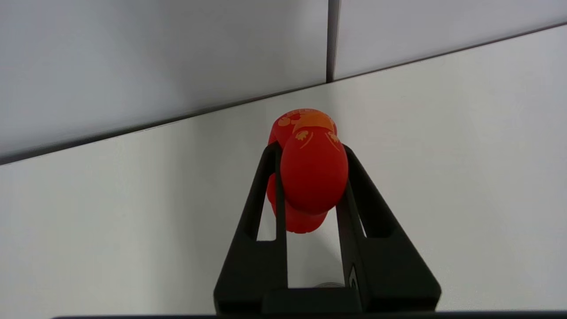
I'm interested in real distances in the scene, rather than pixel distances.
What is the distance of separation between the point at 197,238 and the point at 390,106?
0.184 meters

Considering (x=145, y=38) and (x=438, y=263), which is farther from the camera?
(x=438, y=263)

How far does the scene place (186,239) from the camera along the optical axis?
0.227 meters

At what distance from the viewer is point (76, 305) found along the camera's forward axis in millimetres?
229

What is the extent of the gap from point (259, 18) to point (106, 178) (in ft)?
0.622

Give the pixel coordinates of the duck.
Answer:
[308, 170]

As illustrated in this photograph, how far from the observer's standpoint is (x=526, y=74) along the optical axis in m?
0.213

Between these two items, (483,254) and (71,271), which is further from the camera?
(71,271)

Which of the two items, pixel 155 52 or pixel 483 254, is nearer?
pixel 155 52

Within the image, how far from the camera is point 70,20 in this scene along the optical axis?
0.420 ft

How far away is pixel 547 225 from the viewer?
0.198m

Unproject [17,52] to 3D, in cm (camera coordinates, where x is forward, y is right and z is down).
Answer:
(14.3, -13.6, -5.5)

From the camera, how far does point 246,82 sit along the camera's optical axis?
0.215 meters

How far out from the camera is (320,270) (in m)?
0.210

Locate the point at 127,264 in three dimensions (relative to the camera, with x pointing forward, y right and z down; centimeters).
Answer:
(22.9, -13.0, 8.2)

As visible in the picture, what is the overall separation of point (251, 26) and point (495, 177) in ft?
0.648

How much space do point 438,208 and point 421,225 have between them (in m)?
0.018

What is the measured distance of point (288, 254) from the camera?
215 millimetres
